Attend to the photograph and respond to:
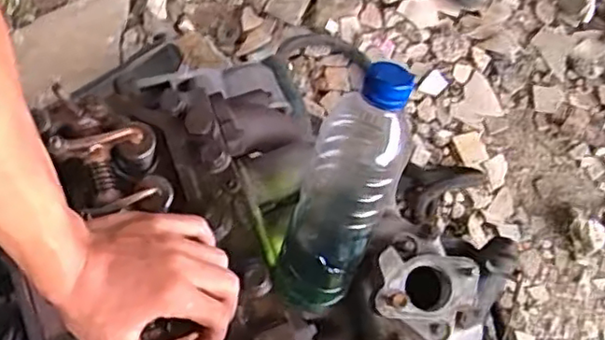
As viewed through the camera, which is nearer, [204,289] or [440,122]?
[204,289]

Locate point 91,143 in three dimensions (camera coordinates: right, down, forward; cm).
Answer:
(-15.9, -2.0, 48.6)

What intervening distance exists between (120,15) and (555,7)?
2.827 feet

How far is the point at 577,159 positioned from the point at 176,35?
792mm

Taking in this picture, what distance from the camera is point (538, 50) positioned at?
1.254 meters

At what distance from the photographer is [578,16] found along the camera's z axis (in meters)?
1.278

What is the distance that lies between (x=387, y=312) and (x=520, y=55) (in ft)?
2.946

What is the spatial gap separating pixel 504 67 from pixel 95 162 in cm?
95.3

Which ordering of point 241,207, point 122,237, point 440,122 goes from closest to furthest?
point 122,237, point 241,207, point 440,122

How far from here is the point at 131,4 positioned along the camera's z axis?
1238 mm

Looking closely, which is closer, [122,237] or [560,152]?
[122,237]

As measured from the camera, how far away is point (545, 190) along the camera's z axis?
117.1cm

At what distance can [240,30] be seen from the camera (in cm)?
125.3

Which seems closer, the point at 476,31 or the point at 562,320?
the point at 562,320

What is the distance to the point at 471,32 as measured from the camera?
1.265 m

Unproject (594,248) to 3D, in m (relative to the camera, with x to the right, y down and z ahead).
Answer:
(0.512, 0.139, 1.127)

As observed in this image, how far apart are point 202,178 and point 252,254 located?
0.080 meters

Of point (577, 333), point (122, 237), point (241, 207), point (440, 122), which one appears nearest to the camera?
point (122, 237)

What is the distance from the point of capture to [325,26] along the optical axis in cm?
124.5

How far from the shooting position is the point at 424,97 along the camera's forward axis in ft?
3.977

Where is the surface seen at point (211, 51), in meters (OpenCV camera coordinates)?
(-0.173, -0.225, 1.221)

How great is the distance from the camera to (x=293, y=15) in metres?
1.251

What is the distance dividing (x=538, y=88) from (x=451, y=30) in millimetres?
202
